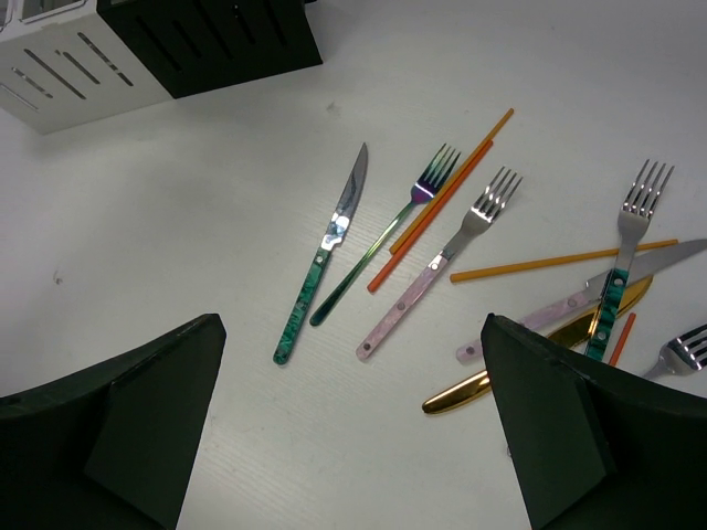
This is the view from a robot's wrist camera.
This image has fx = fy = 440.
Checking the spot at pixel 446,383 against the spot at pixel 571,106, the one with less depth is the spot at pixel 446,383.
Of the spot at pixel 259,25 and the spot at pixel 73,204, the more distant from the viewpoint is the spot at pixel 73,204.
From the viewpoint of this photo, the spot at pixel 135,222 is 18.8in away.
The estimated depth of the spot at pixel 673,375 from the camera is 12.8in.
